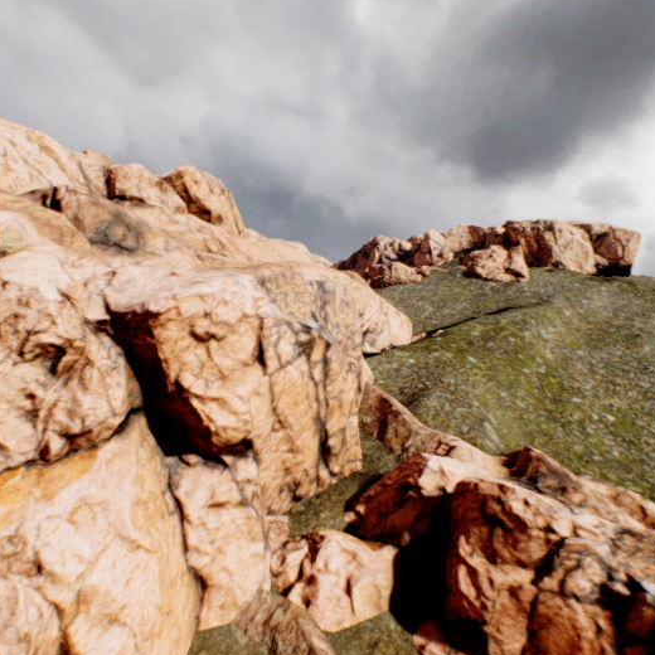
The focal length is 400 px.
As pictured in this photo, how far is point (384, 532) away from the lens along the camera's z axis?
23.4m

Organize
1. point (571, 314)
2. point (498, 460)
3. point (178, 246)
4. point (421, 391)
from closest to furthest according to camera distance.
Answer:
point (178, 246) < point (498, 460) < point (421, 391) < point (571, 314)

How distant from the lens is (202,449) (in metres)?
20.8

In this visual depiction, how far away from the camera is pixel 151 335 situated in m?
19.1

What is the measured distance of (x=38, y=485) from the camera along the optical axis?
15789 millimetres

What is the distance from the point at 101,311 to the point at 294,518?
55.6 ft

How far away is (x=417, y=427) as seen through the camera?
1352 inches

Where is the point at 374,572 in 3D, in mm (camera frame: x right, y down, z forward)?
(2414, 12857, 20984)

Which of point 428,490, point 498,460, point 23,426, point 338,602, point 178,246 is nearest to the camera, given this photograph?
point 23,426

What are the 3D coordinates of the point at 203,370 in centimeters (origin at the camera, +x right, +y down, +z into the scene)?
(-654, 231, 2064)

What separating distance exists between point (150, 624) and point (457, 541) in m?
14.7

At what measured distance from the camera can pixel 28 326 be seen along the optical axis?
686 inches

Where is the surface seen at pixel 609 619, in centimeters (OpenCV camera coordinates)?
(1096, 1146, 1631)

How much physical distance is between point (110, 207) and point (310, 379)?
19205 millimetres

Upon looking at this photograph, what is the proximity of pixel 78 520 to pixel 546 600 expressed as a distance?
1944cm

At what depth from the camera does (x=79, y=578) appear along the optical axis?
1403cm

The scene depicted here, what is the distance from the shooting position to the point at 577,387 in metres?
49.1

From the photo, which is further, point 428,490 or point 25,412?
point 428,490

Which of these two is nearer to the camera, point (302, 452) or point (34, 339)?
point (34, 339)

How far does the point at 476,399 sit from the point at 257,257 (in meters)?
26.5

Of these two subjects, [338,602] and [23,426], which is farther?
[338,602]

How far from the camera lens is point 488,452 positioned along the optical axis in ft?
112

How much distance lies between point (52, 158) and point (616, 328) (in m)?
77.4
